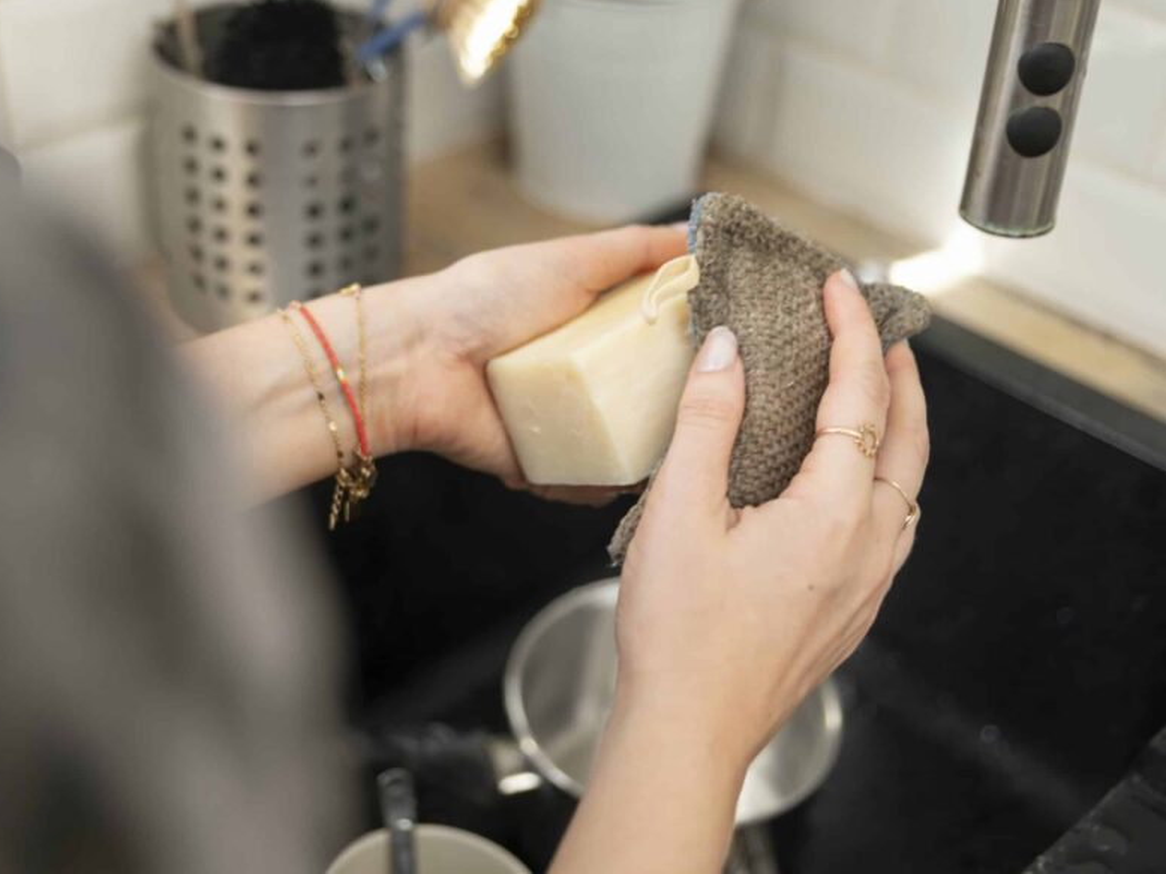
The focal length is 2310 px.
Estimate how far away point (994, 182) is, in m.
0.809
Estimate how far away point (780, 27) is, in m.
1.085
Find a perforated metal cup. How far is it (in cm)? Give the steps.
Position in the image: (275, 186)
Edge pixels: (167, 261), (403, 90)
Apparent size = √((403 − 167)² + (261 − 90)²) = 291 px
Actual size ≈ 12.3 cm
Distance from the camera = focal length × actual size / apparent size = 2310 × 12.3 / 291 = 97.6 cm
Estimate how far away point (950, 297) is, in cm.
101.9
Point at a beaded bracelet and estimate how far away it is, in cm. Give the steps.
Position in the image: (354, 401)
Edge pixels: (342, 290), (351, 517)
Apparent size = √((351 − 342)² + (517 − 290)²) = 227 px
Actual size ≈ 8.6 cm
Distance from the camera = focal length × actual size / apparent size = 2310 × 8.6 / 227 = 87.5 cm
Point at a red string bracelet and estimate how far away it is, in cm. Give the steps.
Position in the image: (339, 377)
Edge pixels: (300, 303), (370, 454)
Apparent size = √((370 − 300)² + (454 − 303)²) = 166 px
Actual size ≈ 6.2 cm
Distance from the camera = focal length × actual size / apparent size = 2310 × 6.2 / 166 = 86.3 cm
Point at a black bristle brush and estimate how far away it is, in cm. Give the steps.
Position in the image: (279, 44)
Edge pixels: (206, 54), (340, 36)
Apparent size = √((340 − 206)² + (54 − 36)²) = 135 px
Actual size ≈ 5.6 cm
Distance from the camera = focal length × actual size / apparent size = 2310 × 5.6 / 135 = 95.8 cm
